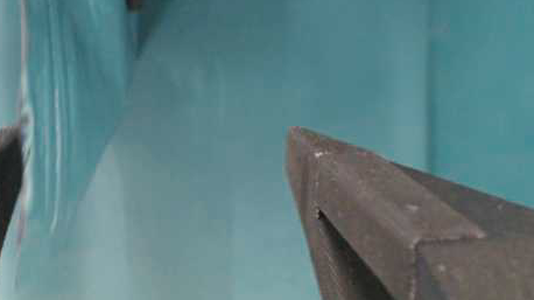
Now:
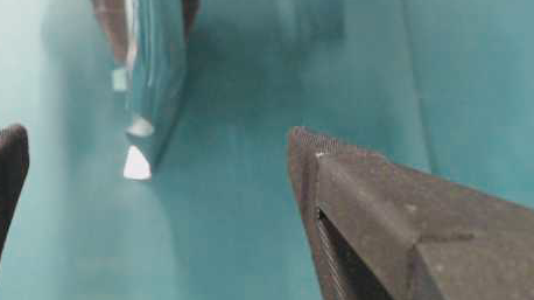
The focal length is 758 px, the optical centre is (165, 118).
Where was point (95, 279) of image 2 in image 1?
[44, 238]
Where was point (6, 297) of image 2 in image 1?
out of view
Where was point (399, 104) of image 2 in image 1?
[398, 43]
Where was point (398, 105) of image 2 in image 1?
[396, 45]
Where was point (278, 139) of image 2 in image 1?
[254, 84]
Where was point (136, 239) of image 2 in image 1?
[90, 196]
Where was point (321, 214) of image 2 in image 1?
on the gripper
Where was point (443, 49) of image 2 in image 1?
out of view
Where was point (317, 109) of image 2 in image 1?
[303, 48]
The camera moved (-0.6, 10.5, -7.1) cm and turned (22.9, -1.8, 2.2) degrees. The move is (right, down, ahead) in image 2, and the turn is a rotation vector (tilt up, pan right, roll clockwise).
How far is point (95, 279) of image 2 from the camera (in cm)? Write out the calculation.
Same point in image 1: (44, 238)
Lens distortion: small
With the camera's turn undone = (44, 238) rotated by (-22.9, 1.8, -2.2) degrees = (63, 593)
Shift in y = 593 - 279 = 314 px
Pixels from centre = 593 - 118 = 475 px
Depth = (focal length · move down - pixels from centre · move ahead) / shift = (758 · 10.5 - 475 · (-7.1)) / 314 = (7959 - (-3372.5)) / 314 = 11331.5 / 314 = 36.1 cm
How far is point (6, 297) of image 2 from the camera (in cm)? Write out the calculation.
Same point in image 1: out of view, so can't triangulate
Depth ≈ 35.6 cm
